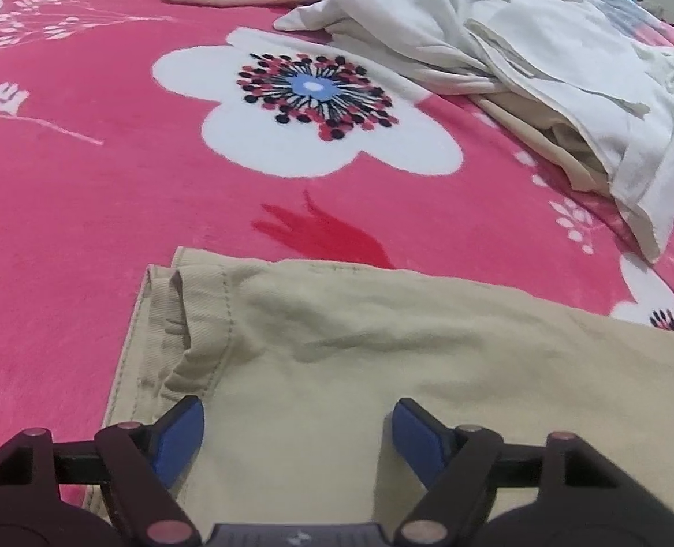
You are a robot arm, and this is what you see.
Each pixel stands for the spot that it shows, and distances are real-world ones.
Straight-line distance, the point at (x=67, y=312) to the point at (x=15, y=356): 32 millimeters.
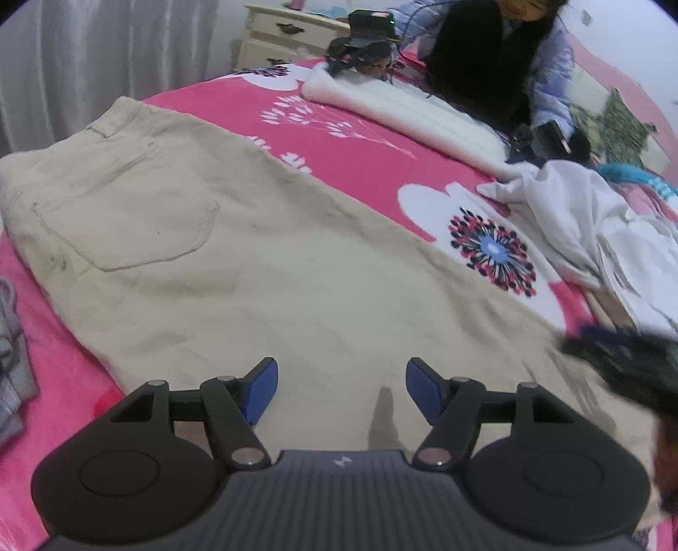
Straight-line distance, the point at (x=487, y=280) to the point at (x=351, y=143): 243 millimeters.
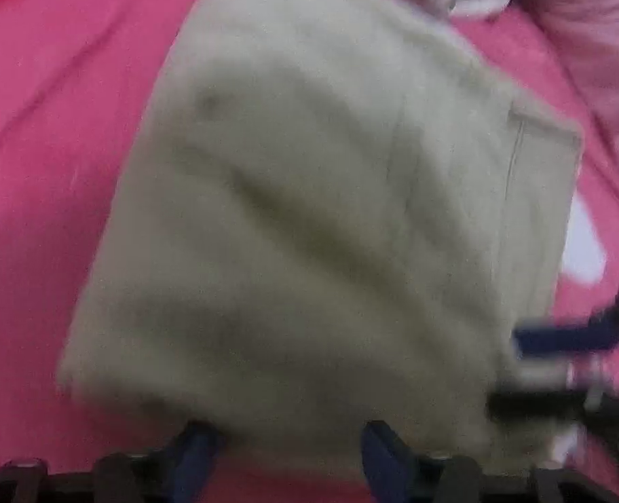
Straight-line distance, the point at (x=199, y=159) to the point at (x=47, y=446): 101 millimeters.
